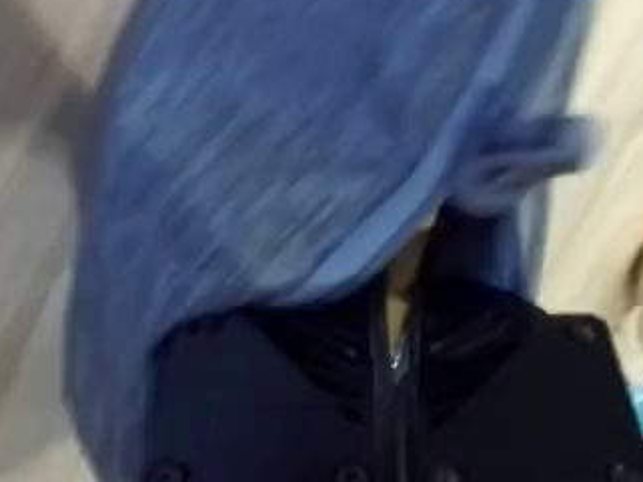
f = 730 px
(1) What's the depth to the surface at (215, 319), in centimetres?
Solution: 16.6
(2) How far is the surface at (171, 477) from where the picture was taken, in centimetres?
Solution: 13.2
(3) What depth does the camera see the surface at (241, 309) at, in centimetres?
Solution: 16.7
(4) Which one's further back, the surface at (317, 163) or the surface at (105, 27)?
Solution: surface at (105, 27)
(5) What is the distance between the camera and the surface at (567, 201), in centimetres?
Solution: 32.3
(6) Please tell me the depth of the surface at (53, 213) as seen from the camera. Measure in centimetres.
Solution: 20.0
